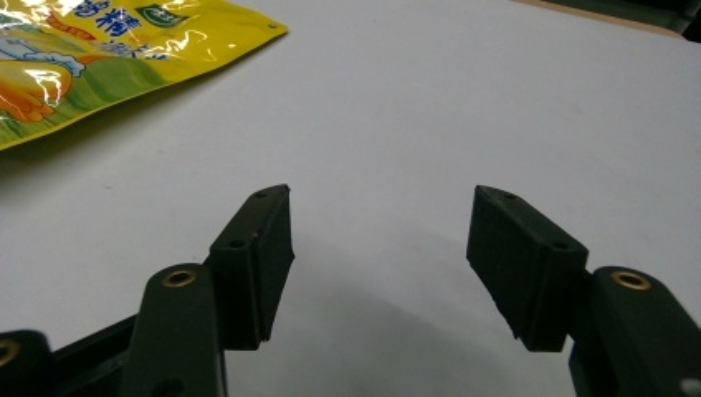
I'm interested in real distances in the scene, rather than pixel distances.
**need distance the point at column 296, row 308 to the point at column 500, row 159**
121 mm.

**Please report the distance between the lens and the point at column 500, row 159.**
176 mm.

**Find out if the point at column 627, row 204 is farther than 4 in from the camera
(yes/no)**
Yes.

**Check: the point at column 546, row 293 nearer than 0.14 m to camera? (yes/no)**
Yes.

